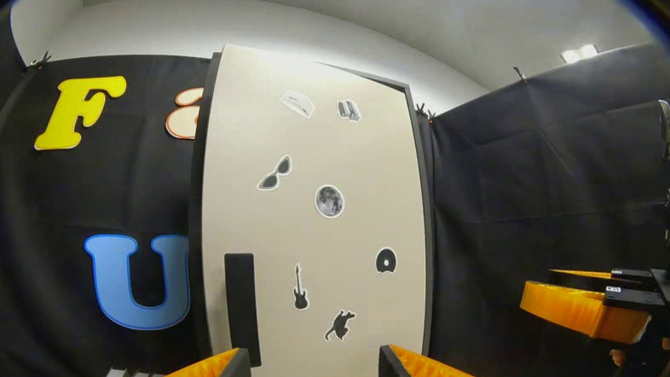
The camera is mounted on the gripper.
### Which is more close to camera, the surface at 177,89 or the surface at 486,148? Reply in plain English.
The surface at 177,89 is nearer.

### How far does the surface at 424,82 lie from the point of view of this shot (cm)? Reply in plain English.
That's 185.1 cm.

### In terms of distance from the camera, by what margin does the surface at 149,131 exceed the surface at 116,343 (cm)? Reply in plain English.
Around 23.9 cm, I think.

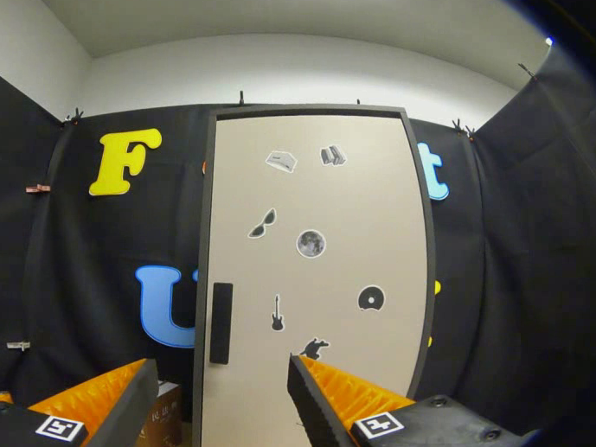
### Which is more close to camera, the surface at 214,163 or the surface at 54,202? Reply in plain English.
The surface at 214,163 is nearer.

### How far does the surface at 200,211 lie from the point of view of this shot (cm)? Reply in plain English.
That's 89.2 cm.

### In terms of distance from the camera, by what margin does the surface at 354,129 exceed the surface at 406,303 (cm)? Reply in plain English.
Around 8.4 cm, I think.

